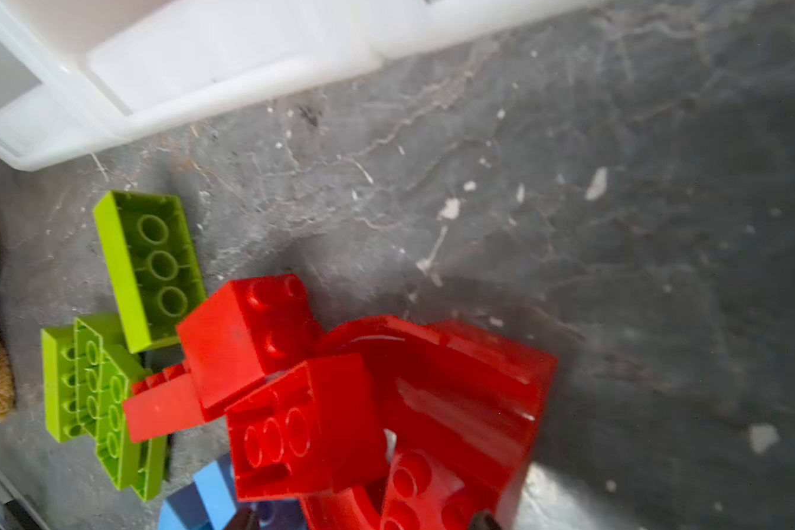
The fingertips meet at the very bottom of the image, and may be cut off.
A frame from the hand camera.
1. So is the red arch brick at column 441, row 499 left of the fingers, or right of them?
right
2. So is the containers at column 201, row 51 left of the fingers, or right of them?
left
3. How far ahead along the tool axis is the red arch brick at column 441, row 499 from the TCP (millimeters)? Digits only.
9
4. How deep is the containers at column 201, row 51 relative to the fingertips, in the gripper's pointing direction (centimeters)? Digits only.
6.6
